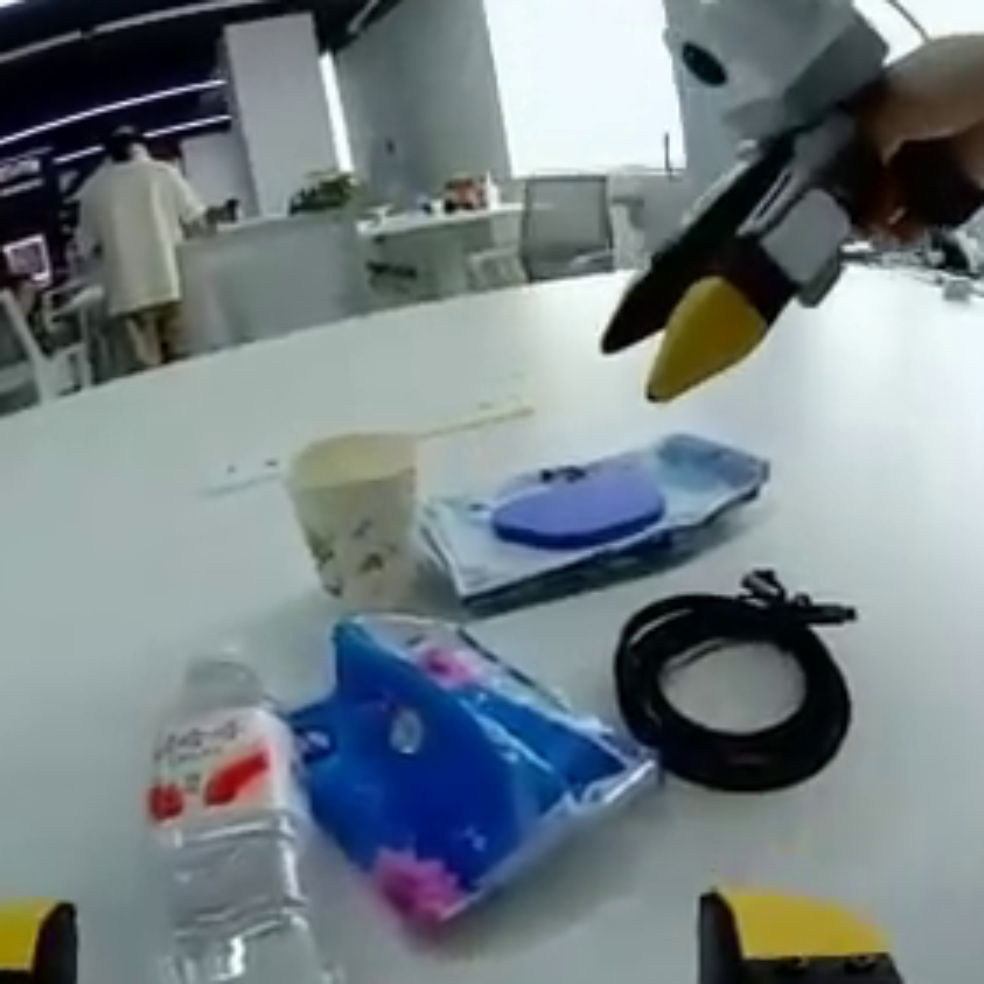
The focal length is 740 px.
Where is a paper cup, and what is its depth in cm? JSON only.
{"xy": [351, 484], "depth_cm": 33.8}
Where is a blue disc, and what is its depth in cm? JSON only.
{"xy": [579, 509], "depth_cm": 42.2}
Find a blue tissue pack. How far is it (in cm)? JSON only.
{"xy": [453, 772], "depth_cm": 25.8}
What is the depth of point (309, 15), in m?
4.769
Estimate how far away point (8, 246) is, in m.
2.891
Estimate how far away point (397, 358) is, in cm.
85.1
